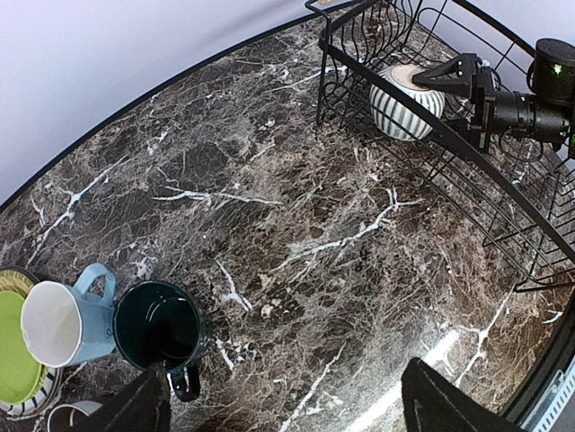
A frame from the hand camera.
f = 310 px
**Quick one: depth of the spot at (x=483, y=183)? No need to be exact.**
about 41 centimeters

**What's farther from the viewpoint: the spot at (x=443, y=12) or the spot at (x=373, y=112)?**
the spot at (x=443, y=12)

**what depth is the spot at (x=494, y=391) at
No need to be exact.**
about 30 centimeters

